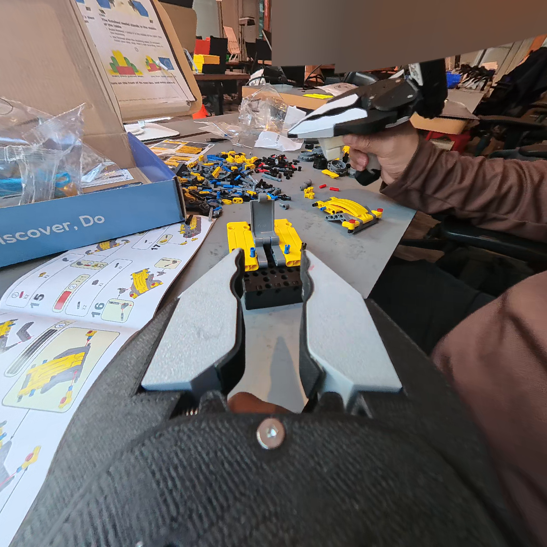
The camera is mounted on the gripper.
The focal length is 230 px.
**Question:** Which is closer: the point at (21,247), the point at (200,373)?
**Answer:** the point at (200,373)

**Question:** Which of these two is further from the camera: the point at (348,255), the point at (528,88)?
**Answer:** the point at (528,88)

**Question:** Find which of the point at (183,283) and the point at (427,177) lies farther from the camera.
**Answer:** the point at (427,177)

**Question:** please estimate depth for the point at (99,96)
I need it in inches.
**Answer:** 14.6 in

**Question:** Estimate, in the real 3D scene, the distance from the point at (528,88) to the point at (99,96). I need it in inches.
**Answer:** 130.0 in

